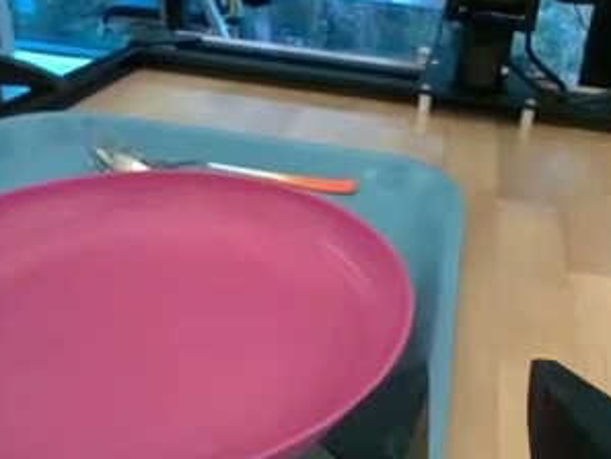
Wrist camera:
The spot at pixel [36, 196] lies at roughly 400 millimetres from the camera.
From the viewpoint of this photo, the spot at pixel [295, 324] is 346 millimetres away.
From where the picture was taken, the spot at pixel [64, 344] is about 327 millimetres away.
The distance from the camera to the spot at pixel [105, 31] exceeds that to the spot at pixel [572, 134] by 2368 millimetres.
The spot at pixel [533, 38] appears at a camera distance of 718 millimetres.
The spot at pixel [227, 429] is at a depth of 282 millimetres.
